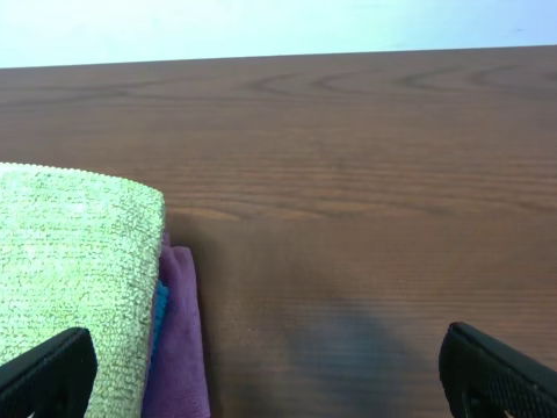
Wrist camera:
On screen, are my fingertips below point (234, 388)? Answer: no
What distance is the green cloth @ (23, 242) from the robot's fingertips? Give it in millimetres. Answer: 124 mm
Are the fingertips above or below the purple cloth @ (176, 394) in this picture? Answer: above
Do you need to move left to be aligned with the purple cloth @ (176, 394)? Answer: yes
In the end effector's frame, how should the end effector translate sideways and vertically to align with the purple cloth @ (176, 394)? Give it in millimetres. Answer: left: 43 mm; down: 101 mm
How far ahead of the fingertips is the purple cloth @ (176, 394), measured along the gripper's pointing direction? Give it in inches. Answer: 2.5 in
